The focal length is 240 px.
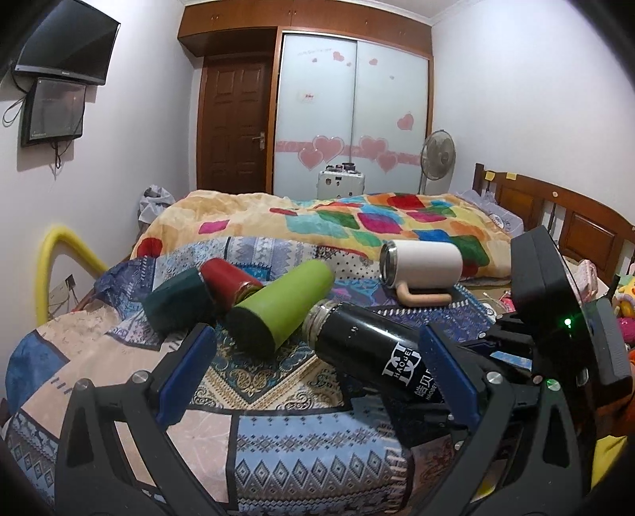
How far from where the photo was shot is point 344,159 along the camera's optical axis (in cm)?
210.0

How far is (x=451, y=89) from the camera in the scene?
158.5 cm

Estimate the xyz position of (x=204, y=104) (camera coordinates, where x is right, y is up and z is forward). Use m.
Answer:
(-1.306, 1.733, 2.195)

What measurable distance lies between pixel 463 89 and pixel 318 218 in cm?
189.2

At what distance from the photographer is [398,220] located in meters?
0.931

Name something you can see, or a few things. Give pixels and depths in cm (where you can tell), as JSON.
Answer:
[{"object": "red cup", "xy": [228, 282], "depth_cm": 29.7}, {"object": "dark green cup", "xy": [178, 302], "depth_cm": 25.3}, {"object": "colourful quilt", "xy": [357, 226], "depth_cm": 81.6}, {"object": "flask", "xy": [369, 345], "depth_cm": 17.7}, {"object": "white handled mug", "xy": [422, 264], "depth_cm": 36.5}, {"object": "yellow tube", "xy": [44, 266]}]

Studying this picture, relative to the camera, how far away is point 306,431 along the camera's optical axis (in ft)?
0.543

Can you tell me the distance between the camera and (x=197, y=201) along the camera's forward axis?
0.794 m

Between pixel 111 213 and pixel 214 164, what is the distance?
160.9cm

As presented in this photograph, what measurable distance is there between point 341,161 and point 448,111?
1.144m

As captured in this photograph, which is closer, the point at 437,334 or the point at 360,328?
the point at 437,334

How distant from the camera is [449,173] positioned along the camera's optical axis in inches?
71.38

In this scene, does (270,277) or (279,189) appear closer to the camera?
(270,277)

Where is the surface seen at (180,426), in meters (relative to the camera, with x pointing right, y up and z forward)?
(-0.120, -0.149, 0.148)

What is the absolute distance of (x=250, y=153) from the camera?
98.95 inches

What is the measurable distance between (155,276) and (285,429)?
1.956 feet

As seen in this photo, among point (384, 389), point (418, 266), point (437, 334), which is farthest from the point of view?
point (418, 266)

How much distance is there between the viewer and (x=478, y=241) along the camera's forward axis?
83.5cm
